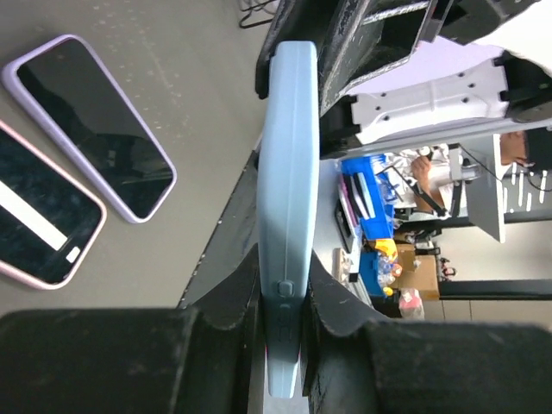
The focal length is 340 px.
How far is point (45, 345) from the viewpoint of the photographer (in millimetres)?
32

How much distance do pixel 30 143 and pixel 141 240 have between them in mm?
119

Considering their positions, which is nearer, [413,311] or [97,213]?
[97,213]

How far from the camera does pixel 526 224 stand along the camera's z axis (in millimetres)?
4843

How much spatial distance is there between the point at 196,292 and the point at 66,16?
279 mm

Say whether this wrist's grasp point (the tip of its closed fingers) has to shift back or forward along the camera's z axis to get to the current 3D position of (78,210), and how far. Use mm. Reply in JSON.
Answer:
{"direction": "forward", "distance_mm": 101}

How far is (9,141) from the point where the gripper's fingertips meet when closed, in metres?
0.195

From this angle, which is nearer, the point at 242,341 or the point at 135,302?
the point at 242,341

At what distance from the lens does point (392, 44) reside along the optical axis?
0.159m

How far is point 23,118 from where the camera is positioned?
232 millimetres

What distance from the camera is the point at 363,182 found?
88.9 cm

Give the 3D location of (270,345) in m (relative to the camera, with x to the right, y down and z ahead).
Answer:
(-0.003, 0.041, 0.100)

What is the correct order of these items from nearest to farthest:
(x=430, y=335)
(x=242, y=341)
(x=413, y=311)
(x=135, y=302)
(x=430, y=335)
(x=242, y=341)
(x=135, y=302)
(x=413, y=311)

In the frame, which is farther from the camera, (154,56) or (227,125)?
(227,125)

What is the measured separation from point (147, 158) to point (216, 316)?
0.277m

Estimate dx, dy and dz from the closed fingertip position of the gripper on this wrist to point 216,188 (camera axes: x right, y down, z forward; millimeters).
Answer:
(-82, -43, 278)

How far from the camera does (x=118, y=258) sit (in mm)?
289

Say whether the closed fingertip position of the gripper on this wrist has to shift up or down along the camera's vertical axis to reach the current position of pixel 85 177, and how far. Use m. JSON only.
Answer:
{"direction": "up", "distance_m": 0.044}

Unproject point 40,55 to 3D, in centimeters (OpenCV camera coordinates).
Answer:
(-17.0, -10.7, 23.5)

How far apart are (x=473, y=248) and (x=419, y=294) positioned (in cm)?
185.8

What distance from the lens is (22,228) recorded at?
0.215m

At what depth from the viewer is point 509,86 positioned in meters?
0.418

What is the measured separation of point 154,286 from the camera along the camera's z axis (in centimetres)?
32.2

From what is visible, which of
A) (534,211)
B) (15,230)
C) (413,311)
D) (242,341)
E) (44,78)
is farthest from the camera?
(534,211)

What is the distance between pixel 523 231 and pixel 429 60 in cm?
533.0

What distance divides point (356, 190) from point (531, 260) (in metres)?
5.038

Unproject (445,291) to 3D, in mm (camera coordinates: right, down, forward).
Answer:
(2040, 1043, 4136)
